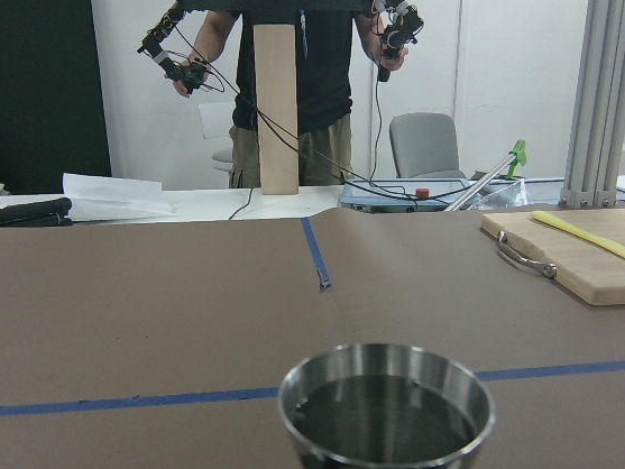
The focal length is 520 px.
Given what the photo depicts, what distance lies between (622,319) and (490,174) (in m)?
0.819

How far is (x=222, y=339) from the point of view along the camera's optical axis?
1.279 feet

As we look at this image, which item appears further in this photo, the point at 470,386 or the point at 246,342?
the point at 246,342

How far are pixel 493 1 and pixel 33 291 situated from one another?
8.210 ft

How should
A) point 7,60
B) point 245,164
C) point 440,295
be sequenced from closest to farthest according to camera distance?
point 440,295 < point 245,164 < point 7,60

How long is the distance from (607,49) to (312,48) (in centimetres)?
97.3

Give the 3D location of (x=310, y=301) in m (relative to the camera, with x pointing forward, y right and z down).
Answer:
(0.449, -0.002, 0.058)

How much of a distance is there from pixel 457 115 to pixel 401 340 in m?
2.392

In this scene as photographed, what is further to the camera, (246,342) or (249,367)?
(246,342)

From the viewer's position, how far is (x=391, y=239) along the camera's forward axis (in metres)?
0.607

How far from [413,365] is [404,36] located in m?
1.246

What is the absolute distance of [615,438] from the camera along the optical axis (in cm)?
27.5

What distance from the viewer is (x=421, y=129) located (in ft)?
6.962

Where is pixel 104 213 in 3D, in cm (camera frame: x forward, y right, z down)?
(106.5, -42.1, -4.2)

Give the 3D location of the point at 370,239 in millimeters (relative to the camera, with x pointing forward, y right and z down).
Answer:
(608, 68, 6)

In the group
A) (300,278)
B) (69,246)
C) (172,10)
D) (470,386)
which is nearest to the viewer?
(470,386)

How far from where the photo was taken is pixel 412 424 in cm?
13.7

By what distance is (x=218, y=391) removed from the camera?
32.6 centimetres

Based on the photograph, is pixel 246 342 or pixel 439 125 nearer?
pixel 246 342

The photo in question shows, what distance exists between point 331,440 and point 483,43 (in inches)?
104.89

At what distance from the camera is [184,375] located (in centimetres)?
34.4

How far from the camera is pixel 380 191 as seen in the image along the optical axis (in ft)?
3.919

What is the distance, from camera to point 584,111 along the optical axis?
67.5cm
